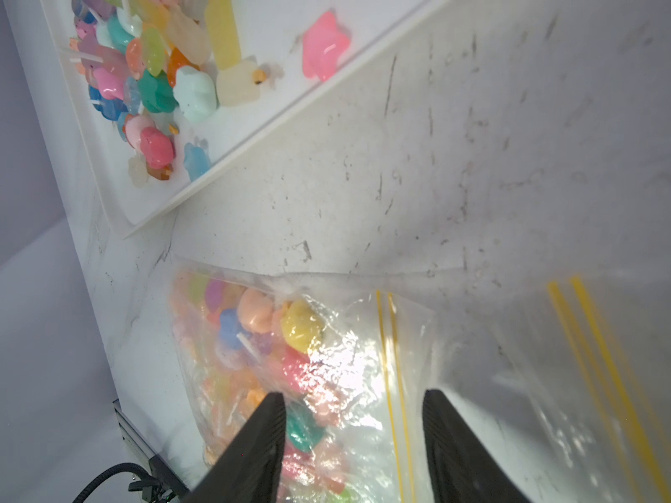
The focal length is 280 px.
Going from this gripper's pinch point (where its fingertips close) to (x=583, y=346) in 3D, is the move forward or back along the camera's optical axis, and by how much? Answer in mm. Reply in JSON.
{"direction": "back", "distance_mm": 23}

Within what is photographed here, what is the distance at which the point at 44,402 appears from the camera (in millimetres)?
499

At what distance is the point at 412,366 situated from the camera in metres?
0.11

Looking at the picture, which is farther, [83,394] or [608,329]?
[83,394]

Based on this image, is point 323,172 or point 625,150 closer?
point 625,150

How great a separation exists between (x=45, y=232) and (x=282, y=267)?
22.66 inches

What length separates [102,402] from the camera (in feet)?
1.82

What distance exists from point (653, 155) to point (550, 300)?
0.04 metres

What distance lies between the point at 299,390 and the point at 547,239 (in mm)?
128

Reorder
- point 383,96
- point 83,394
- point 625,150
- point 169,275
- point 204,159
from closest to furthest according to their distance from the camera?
point 625,150 < point 383,96 < point 204,159 < point 169,275 < point 83,394

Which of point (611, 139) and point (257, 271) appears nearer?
point (611, 139)

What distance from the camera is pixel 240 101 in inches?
5.32

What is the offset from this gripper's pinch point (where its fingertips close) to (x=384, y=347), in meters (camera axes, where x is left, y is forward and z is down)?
(-0.015, 0.021, -0.012)

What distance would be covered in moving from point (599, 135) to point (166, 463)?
54.5 cm

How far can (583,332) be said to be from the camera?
0.07m

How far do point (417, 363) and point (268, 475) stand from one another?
60 mm

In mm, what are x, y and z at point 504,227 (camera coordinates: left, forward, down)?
(-49, 80, -7)

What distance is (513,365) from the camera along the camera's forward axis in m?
0.09

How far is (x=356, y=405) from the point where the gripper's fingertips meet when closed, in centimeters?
4.2

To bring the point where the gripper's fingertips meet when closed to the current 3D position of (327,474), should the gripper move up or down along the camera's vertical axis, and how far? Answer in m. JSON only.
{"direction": "down", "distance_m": 0.061}

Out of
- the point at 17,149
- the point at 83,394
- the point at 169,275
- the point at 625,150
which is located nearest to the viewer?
the point at 625,150

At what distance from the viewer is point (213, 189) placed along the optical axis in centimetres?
17.7

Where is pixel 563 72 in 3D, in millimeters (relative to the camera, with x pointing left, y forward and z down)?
(-55, 64, -40)

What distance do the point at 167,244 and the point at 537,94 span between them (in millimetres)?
258

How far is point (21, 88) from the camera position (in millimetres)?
471

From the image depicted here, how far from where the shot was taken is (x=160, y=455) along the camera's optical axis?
0.42 meters

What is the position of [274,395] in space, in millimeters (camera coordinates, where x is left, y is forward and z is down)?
(19, 93, 43)
